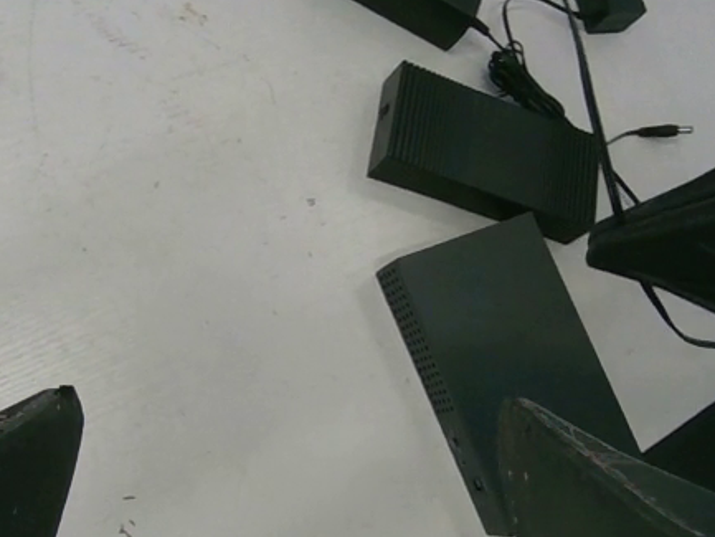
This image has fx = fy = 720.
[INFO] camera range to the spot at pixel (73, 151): 0.364 metres
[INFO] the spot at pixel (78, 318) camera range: 0.340 metres
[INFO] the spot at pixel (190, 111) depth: 0.396 metres
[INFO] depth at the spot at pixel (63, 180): 0.358 metres
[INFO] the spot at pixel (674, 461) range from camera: 0.448 metres
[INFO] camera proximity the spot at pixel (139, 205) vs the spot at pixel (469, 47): the spot at pixel (139, 205)
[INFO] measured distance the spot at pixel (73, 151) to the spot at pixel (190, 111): 0.068 metres
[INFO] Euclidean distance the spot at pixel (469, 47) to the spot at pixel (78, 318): 0.302 metres
